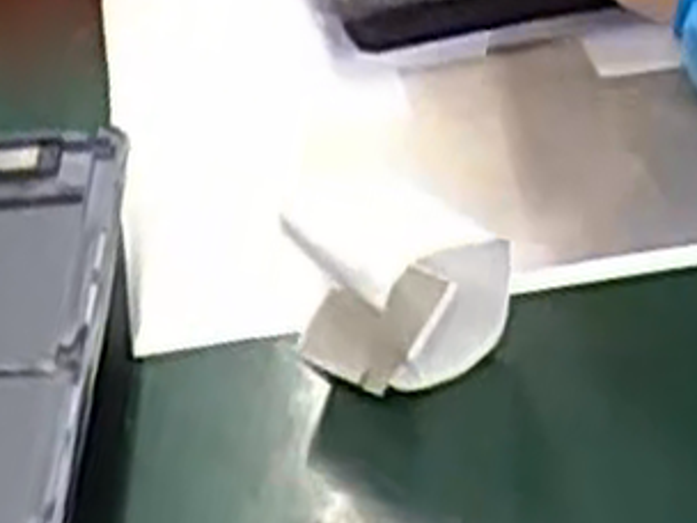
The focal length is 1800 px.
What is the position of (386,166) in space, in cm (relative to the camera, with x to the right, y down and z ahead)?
(1.4, -3.6, 68.0)

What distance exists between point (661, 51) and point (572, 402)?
21.6cm

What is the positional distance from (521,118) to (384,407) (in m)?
0.178

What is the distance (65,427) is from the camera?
512mm

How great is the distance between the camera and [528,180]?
684 millimetres

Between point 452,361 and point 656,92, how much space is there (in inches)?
7.59

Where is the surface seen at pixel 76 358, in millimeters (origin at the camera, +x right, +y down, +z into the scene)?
(-82, 29, 542)

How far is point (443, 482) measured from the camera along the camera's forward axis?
0.573m

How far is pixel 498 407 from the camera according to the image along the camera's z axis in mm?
599

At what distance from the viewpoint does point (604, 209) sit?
26.58 inches

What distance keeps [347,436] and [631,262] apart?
5.26 inches

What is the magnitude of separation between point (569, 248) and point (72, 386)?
0.689 ft

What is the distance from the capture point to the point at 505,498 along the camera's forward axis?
0.571 metres

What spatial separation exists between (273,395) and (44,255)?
0.089 meters

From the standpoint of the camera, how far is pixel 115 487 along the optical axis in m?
0.555

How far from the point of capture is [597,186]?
68.7 centimetres

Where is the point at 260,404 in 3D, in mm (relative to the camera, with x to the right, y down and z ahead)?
(-29, 48, 599)

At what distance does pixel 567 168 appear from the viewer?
2.276ft
